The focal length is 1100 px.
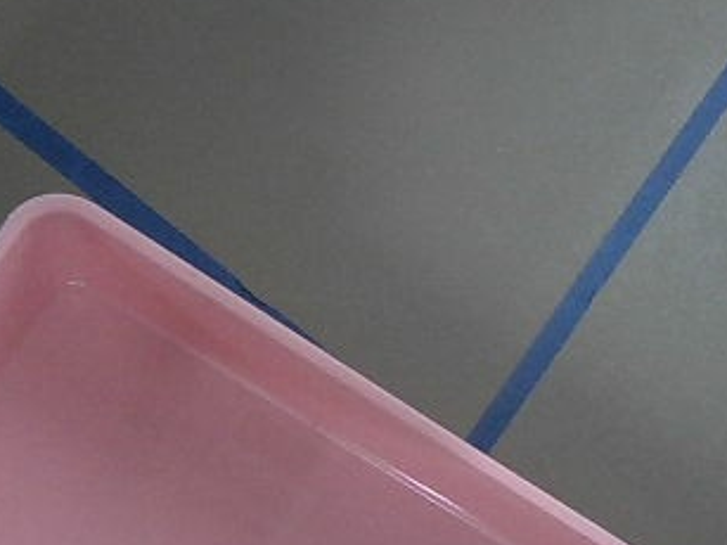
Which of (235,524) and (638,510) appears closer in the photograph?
(235,524)

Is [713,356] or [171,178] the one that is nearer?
[171,178]

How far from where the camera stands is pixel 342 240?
38.6cm

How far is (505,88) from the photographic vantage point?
0.40m

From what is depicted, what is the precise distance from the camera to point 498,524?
14.35 inches

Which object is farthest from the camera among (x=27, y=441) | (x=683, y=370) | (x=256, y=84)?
(x=683, y=370)

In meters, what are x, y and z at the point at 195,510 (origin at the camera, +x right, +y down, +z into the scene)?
(-0.055, 0.078, 0.362)

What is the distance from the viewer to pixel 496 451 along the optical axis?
0.39m

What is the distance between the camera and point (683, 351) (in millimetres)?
410

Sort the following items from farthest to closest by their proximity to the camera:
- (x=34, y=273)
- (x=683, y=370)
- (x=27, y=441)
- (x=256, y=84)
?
(x=683, y=370) > (x=256, y=84) > (x=27, y=441) > (x=34, y=273)

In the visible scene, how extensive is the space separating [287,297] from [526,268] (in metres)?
0.09

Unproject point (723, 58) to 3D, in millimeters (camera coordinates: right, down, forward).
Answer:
(140, -83, 424)

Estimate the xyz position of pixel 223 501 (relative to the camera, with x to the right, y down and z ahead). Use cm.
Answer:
(-4.6, 7.6, 36.4)

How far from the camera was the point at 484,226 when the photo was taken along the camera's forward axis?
398mm

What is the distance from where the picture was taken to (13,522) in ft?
1.15

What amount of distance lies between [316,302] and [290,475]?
60 millimetres

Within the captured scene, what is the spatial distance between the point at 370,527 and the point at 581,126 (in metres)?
0.17

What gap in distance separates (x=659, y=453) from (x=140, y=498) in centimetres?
18.9

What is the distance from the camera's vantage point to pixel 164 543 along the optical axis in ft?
1.18

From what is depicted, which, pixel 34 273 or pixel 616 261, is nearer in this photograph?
pixel 34 273

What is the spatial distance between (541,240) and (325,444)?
0.11 meters

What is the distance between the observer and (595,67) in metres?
0.41

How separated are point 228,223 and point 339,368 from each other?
0.12 metres
